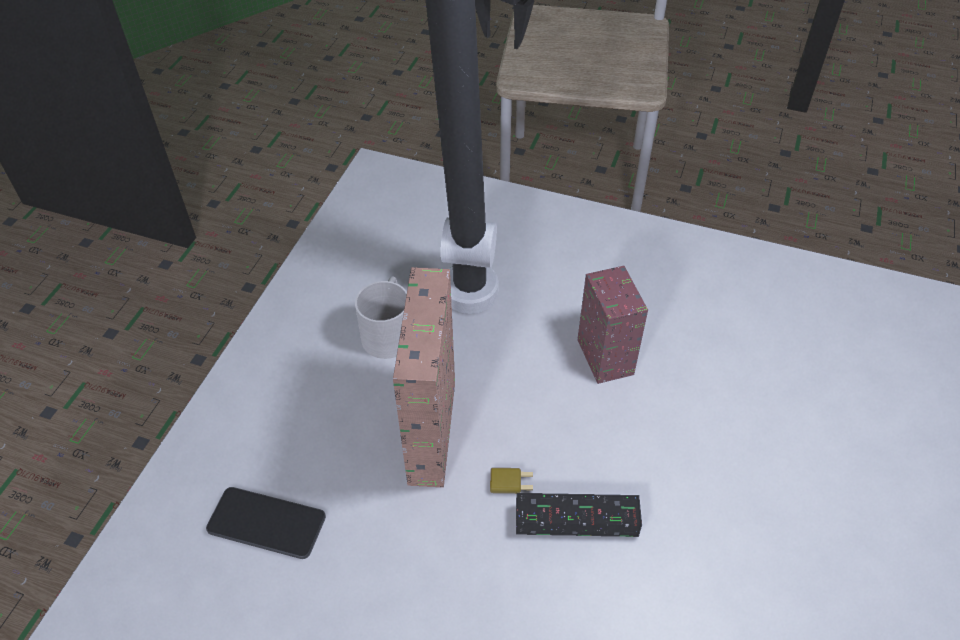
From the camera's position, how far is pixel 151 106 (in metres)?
3.00

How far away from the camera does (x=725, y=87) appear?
3047mm

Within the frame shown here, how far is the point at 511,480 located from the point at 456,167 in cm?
45.7

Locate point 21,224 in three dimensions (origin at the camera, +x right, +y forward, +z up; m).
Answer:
(-1.359, 2.636, 0.283)

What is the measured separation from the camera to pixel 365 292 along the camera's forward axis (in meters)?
1.44

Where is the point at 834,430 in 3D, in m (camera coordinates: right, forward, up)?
(0.545, 1.366, -0.170)

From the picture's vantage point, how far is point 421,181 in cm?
173.6

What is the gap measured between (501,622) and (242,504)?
40.8 cm

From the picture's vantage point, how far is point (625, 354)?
1382mm

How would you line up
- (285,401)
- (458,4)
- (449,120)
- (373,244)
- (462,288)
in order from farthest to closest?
1. (373,244)
2. (462,288)
3. (285,401)
4. (449,120)
5. (458,4)

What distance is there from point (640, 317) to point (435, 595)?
0.49 meters

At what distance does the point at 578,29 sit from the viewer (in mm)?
2458

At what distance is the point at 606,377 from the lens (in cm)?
141.6

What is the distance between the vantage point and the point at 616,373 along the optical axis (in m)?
1.42

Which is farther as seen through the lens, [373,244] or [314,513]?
[373,244]

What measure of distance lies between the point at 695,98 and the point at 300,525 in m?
2.26

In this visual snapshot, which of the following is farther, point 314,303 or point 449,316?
point 314,303
